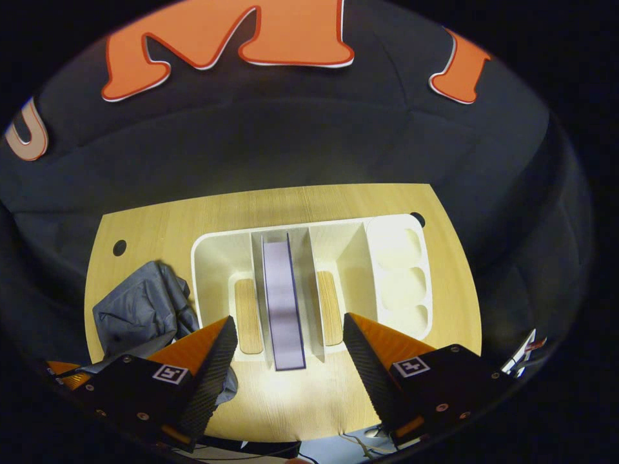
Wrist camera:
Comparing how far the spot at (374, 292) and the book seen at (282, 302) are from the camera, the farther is the spot at (374, 292).
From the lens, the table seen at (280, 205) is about 52.2 centimetres away.
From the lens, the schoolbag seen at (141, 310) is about 29.0 centimetres away.
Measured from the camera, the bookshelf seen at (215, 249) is 29.5 centimetres away.
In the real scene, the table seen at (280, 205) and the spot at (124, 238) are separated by 48.9 centimetres, point to point.
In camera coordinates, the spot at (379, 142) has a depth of 39.7 centimetres.
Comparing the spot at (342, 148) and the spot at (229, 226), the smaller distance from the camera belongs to the spot at (342, 148).
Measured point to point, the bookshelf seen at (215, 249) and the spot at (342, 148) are 34.1 centimetres apart.
